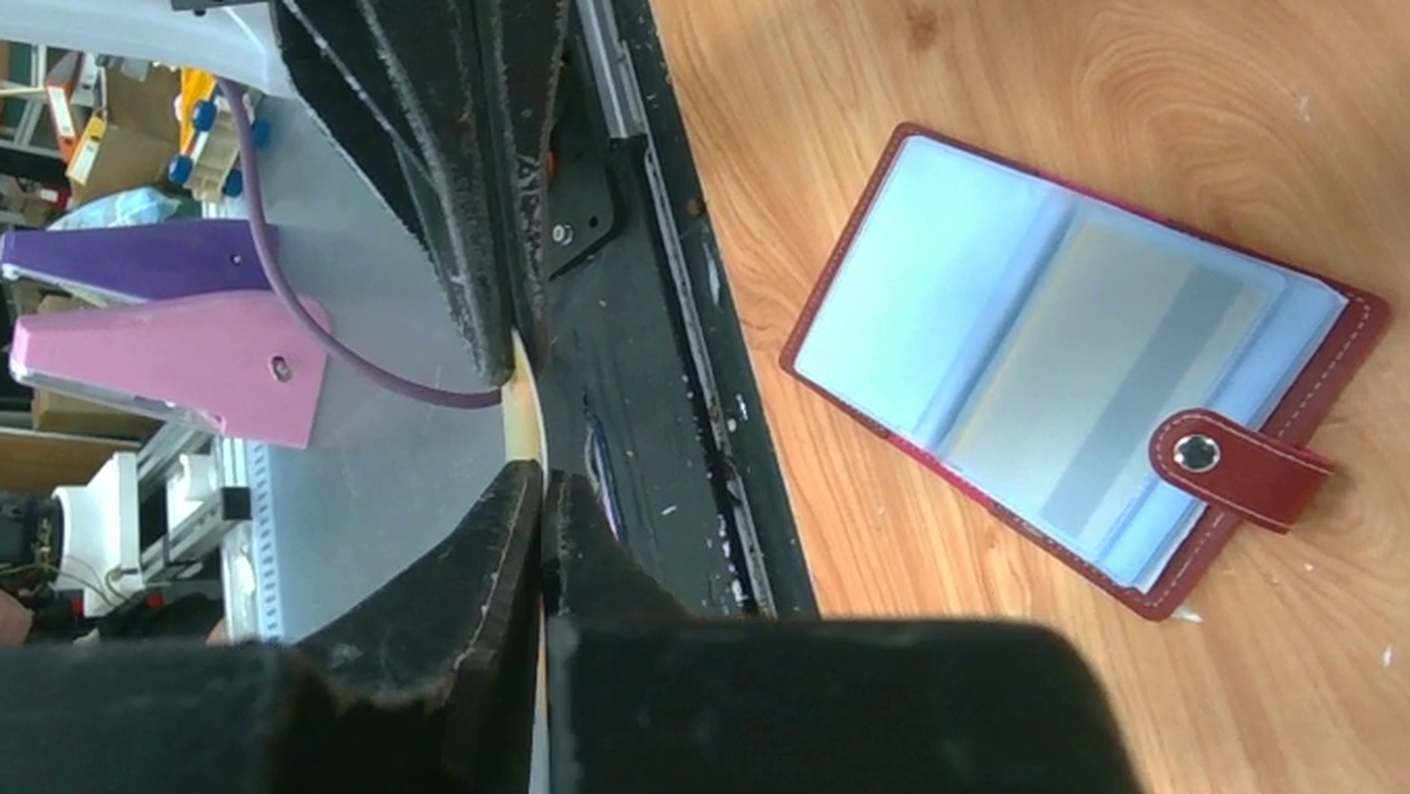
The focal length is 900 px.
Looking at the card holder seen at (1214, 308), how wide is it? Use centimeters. roughly 10.3 centimeters
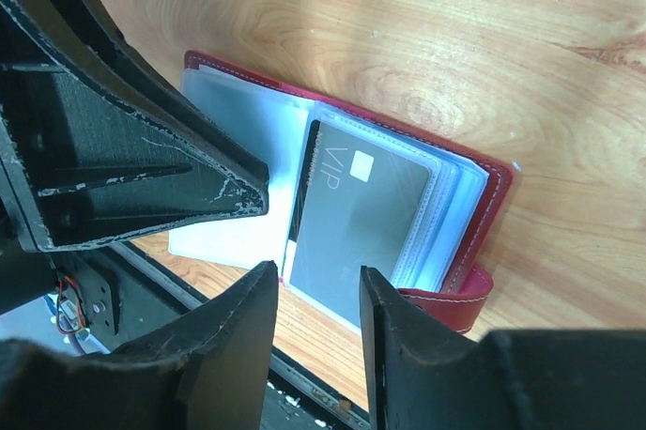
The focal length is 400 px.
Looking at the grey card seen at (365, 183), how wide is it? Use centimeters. roughly 5.1 centimeters
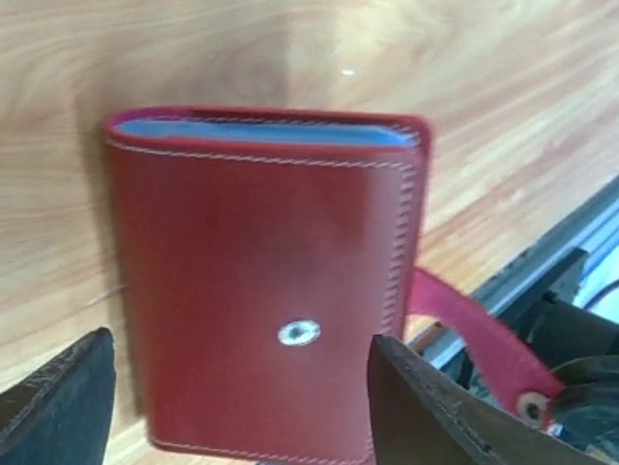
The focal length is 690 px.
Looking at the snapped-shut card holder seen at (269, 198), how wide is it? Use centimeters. roughly 7.3 centimeters
